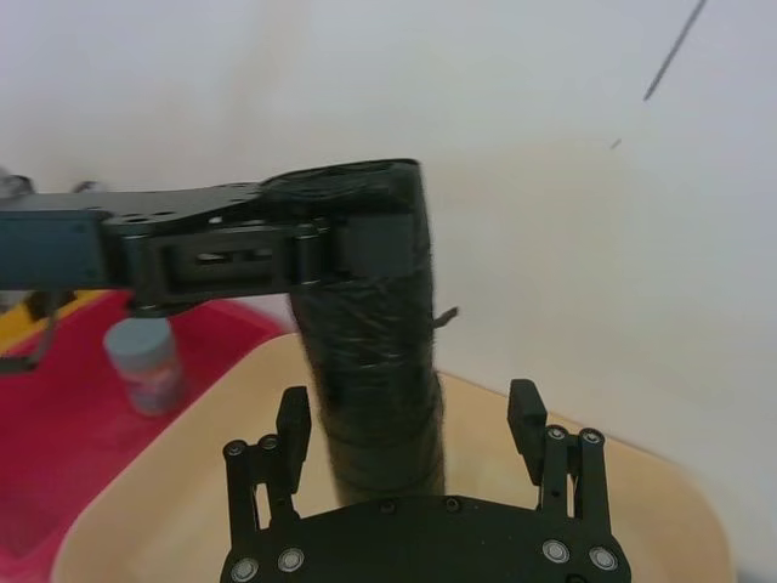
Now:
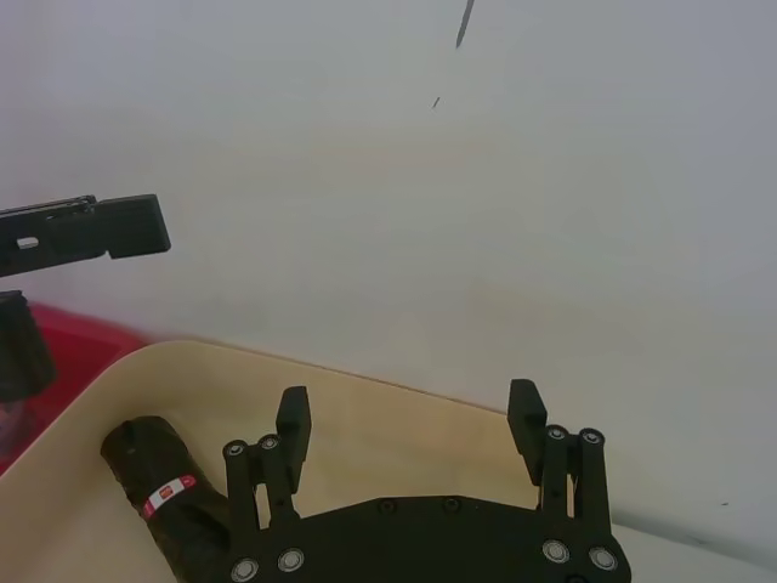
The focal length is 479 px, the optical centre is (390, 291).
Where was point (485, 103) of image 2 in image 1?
[662, 149]
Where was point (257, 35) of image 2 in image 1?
[464, 77]
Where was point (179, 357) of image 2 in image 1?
hidden
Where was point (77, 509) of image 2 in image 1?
[215, 467]
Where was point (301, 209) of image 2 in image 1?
[464, 226]
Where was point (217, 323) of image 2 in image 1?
hidden
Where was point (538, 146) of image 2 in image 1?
[707, 189]
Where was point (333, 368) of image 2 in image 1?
[454, 377]
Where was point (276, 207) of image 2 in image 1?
[440, 222]
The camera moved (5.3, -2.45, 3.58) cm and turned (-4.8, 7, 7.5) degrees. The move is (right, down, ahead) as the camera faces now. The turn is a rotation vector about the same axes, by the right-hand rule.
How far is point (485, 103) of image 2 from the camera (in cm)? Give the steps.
Same point in image 1: (662, 149)
Lens distortion: small
With the camera's turn undone = (662, 149) rotated by (4.8, -7, -7.5) degrees = (574, 84)
Shift in x = 574 − 485 = 89 px
Pixels from centre = 574 − 390 = 184 px
Depth = (focal length × move right − pixels from centre × move ahead) / shift = (479 × 5.3 − 184 × 3.58) / 89 = (2538.7 − 658.72) / 89 = 1879.98 / 89 = 21.1 cm
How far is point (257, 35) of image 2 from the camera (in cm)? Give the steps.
Same point in image 1: (464, 77)
Lens distortion: small
With the camera's turn undone = (464, 77) rotated by (4.8, -7, -7.5) degrees = (375, 25)
Shift in x = 375 − 257 = 118 px
Pixels from centre = 375 − 390 = -15 px
Depth = (focal length × move right − pixels from centre × move ahead) / shift = (479 × 5.3 − (-15) × 3.58) / 118 = (2538.7 − (-53.7)) / 118 = 2592.4 / 118 = 22.0 cm
